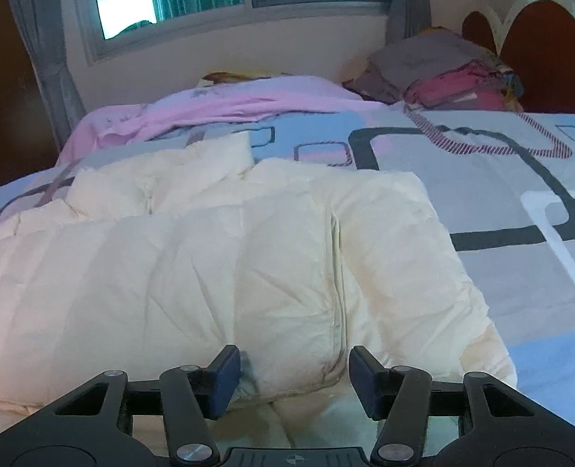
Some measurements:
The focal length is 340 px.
As the crow flies, the surface at (478, 340) to the surface at (140, 253) is 8.1 inches.
In camera coordinates, the surface at (55, 89) has a depth of 52.2 inches.
Seen from the camera, of the surface at (478, 340) and the surface at (512, 46) the further one is the surface at (512, 46).
The segment joining the surface at (55, 89) and the surface at (402, 318) has a length of 73.1 inches.
Relative to the camera, the surface at (140, 253) sits at a depth of 8.2 inches.
Out of the surface at (298, 135) and the surface at (402, 318), the one further from the camera is the surface at (298, 135).
The surface at (33, 297) has a depth from the camera of 7.7 inches.
